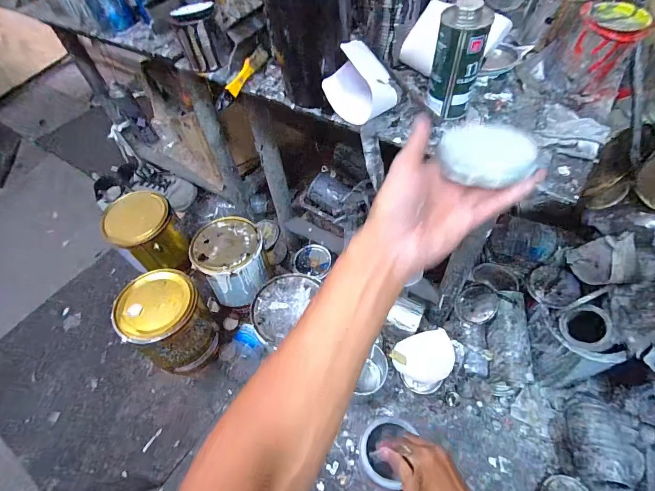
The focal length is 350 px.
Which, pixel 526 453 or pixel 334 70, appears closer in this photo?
pixel 334 70

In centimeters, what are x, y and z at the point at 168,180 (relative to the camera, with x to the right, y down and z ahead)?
(-48.4, -19.7, 106.6)

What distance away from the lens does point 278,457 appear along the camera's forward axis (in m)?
0.241

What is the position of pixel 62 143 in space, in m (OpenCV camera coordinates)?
(-1.111, -0.427, 1.470)

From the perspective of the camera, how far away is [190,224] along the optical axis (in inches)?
44.17

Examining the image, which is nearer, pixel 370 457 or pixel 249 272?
pixel 370 457

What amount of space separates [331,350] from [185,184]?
93.8 centimetres

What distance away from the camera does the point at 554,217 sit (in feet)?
2.242

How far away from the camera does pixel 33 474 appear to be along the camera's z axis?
2.408 ft

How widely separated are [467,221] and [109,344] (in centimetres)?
93.3

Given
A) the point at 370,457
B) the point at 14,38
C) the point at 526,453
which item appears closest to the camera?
the point at 370,457

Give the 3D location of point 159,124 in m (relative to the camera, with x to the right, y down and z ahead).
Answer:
(-0.530, -0.382, 1.106)

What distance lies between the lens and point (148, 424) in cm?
76.5

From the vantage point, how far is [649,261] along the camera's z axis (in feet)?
1.953

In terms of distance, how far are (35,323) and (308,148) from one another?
2.965 feet

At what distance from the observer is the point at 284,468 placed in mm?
242

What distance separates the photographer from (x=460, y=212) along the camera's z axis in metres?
0.305

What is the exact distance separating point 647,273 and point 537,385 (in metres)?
0.307

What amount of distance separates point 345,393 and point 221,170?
0.744 m

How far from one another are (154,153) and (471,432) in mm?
1122

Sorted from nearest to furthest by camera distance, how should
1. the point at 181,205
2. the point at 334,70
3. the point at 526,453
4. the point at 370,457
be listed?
the point at 334,70, the point at 370,457, the point at 526,453, the point at 181,205

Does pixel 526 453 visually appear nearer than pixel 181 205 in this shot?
Yes

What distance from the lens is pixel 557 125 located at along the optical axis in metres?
0.407
